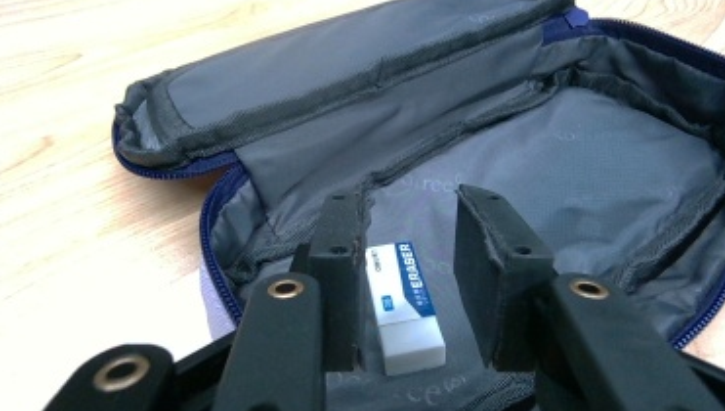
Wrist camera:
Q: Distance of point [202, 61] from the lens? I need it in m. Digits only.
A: 0.205
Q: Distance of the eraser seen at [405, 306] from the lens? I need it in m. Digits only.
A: 0.130
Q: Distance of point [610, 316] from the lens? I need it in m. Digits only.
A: 0.061
